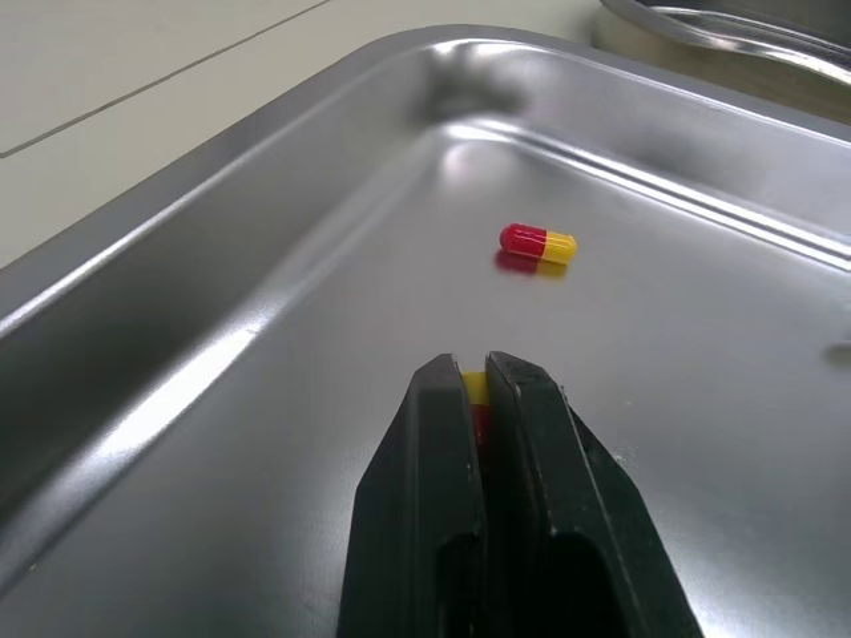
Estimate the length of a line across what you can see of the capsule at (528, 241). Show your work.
Actual size ≈ 1.8 cm
Endpoints: (500, 234), (574, 252)
Apparent size = √((574 - 500)² + (252 - 234)²) = 76 px
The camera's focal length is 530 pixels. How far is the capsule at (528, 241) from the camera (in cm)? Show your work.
Distance = focal length × actual size / apparent size = 530 × 1.8 / 76 = 12.6 cm
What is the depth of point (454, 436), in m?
0.067
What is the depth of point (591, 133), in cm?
15.5
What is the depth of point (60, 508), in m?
0.083
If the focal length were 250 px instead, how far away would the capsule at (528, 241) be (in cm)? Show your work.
Distance = focal length × actual size / apparent size = 250 × 1.8 / 76 = 5.9 cm
